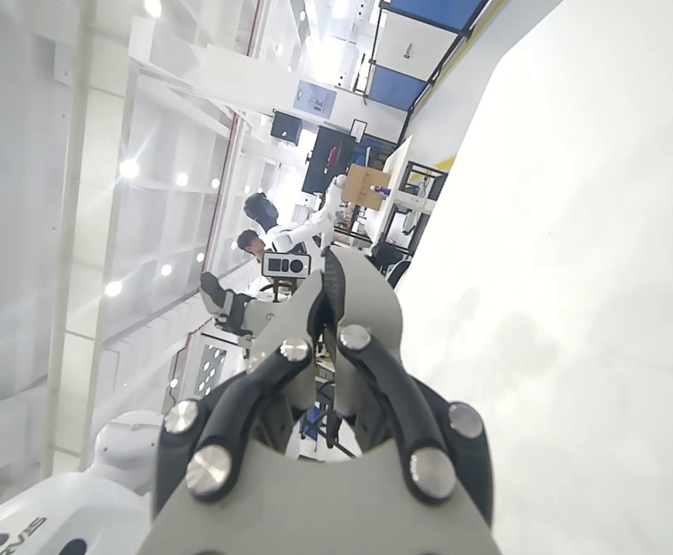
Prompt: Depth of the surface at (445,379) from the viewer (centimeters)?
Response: 39cm.

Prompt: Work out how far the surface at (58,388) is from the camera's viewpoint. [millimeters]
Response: 3233mm.

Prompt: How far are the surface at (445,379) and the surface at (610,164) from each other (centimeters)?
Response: 30cm.

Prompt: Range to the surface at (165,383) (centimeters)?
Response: 477cm.

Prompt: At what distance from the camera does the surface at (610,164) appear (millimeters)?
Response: 221mm.

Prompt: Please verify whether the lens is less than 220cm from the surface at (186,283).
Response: No.

